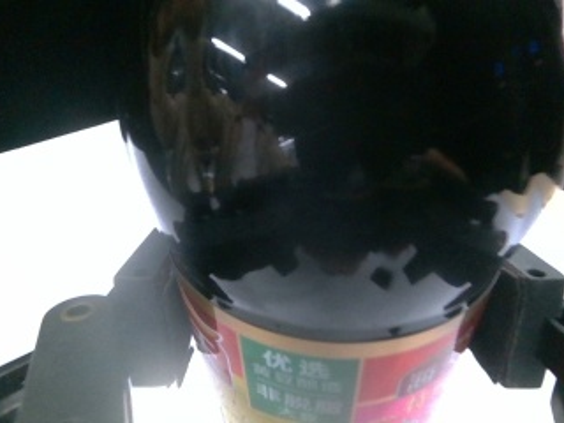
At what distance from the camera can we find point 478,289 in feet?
0.207

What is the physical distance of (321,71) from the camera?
0.135 feet

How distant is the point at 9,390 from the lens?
0.063 m

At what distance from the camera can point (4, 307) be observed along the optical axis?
0.228 meters

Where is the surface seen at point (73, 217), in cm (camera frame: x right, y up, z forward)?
(-16.4, -0.5, 30.2)

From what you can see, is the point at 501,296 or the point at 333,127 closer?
the point at 333,127

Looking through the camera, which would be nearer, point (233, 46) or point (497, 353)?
point (233, 46)

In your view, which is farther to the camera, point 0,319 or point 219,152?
point 0,319

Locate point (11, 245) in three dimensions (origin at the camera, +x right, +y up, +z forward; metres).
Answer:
(-0.194, -0.025, 0.275)

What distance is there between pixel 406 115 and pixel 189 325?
68mm

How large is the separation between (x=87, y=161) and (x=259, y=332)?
1.235 ft

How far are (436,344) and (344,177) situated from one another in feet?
0.127

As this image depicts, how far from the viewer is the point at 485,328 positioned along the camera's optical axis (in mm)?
84

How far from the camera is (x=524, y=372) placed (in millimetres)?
77

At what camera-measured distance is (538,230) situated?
0.297 m

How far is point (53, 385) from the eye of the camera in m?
0.052

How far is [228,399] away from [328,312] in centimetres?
4.0

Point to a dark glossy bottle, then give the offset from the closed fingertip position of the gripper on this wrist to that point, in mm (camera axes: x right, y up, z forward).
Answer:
(342, 177), offset (-3, 10, -68)
